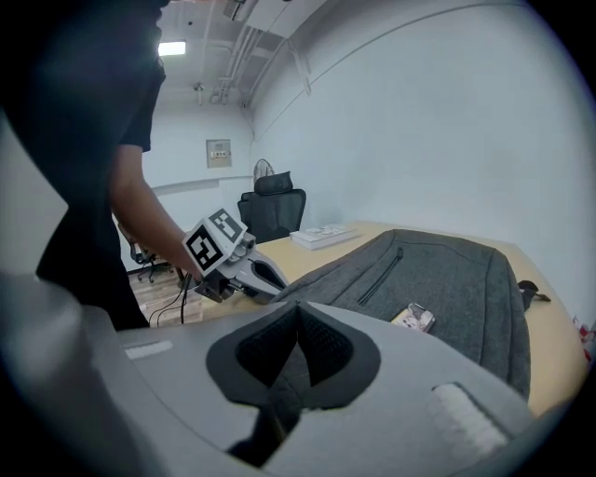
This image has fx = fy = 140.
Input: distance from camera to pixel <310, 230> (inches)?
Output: 25.6 inches
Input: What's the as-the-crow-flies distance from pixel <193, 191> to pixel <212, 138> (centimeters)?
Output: 105.0 centimeters
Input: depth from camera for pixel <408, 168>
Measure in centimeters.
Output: 62.0 centimeters
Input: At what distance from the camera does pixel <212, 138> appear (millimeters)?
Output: 2057 millimeters
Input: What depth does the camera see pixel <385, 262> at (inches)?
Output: 10.0 inches
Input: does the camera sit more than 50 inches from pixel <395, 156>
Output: no
